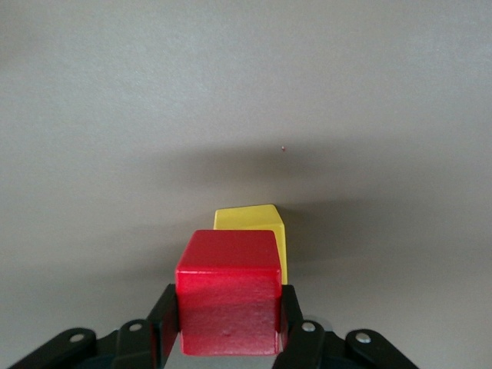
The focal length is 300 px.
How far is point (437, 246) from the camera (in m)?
0.274
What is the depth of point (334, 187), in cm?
25.2
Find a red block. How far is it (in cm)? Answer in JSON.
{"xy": [227, 269], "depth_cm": 14.3}
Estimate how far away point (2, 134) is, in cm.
22.1
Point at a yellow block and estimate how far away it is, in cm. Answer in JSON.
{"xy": [260, 217], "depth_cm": 22.6}
